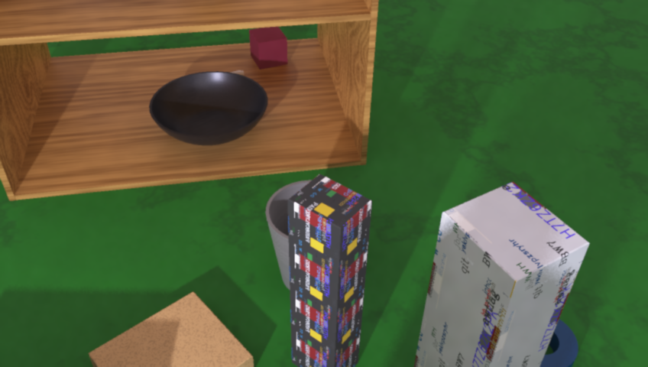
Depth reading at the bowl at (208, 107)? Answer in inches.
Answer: 33.8 inches
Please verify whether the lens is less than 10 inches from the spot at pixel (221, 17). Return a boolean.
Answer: false
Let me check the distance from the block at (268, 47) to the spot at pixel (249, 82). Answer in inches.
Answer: 3.9 inches
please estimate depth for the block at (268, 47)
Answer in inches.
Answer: 36.3 inches
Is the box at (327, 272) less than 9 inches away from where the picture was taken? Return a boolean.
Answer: false
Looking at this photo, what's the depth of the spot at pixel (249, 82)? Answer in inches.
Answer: 33.4 inches
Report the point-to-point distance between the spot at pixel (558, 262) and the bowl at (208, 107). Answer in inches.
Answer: 22.0 inches
